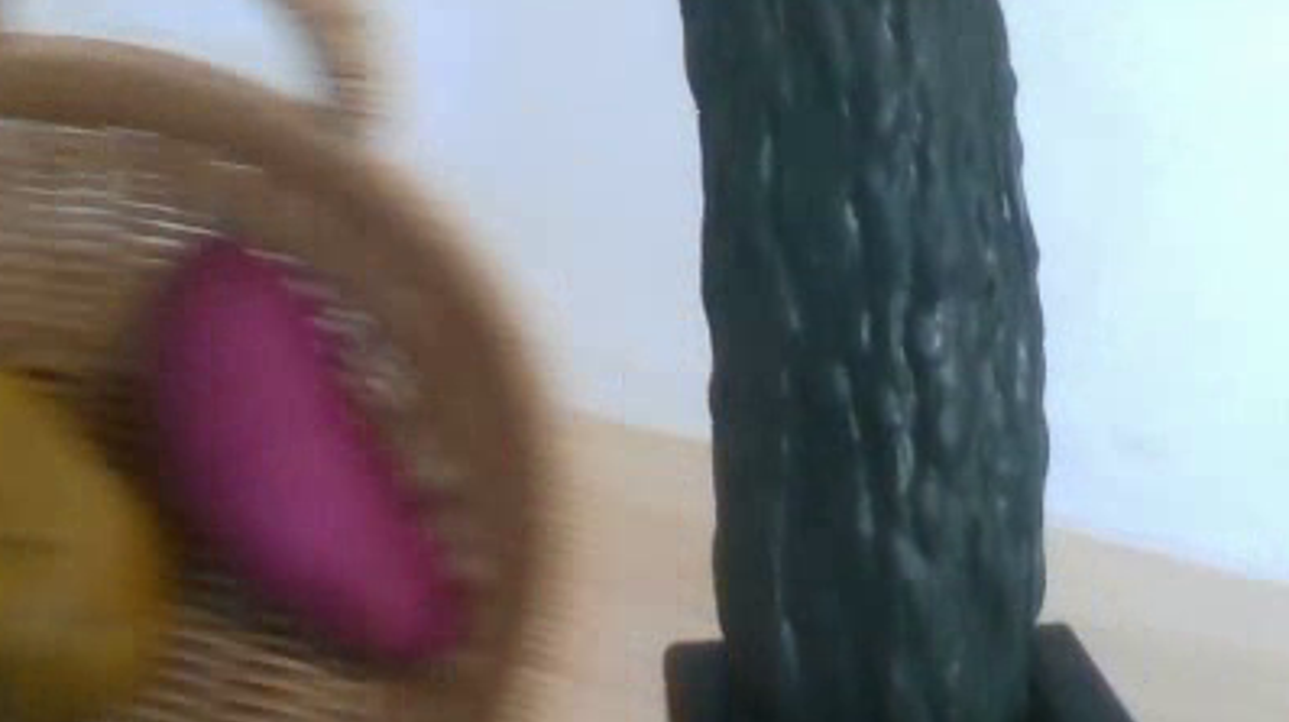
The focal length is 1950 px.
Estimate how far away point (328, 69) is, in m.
0.430
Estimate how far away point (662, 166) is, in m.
0.522
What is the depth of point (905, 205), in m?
0.155
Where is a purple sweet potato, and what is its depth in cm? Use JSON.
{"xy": [280, 474], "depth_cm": 42.7}
